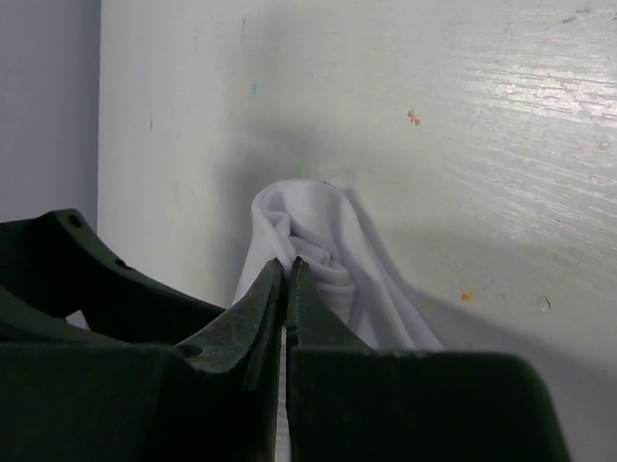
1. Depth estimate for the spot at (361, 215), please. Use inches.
Depth: 6.1 in.
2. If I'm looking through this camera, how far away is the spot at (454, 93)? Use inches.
4.8 in.
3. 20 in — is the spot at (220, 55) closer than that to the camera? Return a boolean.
True
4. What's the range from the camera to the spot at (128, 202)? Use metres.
The spot at (128, 202) sits about 0.432 m away.
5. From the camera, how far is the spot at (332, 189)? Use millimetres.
The spot at (332, 189) sits about 158 mm away.
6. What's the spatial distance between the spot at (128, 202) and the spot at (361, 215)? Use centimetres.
It comes to 34.1 cm.
